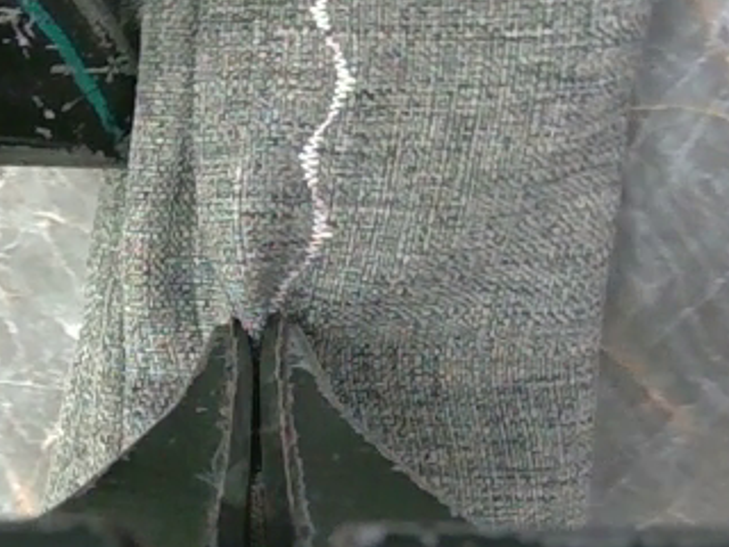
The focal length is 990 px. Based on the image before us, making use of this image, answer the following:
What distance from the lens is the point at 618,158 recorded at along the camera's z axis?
0.483ft

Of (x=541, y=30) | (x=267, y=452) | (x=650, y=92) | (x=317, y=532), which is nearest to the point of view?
(x=317, y=532)

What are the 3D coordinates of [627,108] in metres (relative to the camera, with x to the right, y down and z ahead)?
(0.038, -0.024, 0.147)

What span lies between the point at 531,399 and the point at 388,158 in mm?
41

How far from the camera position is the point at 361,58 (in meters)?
0.140

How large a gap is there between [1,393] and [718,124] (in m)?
0.137

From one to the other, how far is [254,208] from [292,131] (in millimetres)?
12

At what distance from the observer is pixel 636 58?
5.75 inches

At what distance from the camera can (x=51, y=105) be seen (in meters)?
0.144

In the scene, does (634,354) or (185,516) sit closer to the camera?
(185,516)

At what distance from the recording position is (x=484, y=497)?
0.147 metres

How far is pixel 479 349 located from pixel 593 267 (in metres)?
0.021

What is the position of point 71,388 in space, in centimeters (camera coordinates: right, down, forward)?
(-5.2, 2.0, 17.1)

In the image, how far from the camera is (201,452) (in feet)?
0.308

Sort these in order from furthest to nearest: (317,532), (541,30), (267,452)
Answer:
(541,30) > (267,452) > (317,532)

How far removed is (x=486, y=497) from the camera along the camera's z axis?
0.483 ft

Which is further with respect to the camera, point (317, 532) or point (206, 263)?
point (206, 263)

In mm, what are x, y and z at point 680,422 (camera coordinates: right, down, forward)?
(52, 25, 170)

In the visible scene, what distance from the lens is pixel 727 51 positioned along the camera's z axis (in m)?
0.160

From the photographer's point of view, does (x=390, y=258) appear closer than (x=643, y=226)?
Yes

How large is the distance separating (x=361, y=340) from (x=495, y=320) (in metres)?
0.020

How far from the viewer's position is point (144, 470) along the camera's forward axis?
8.9 centimetres
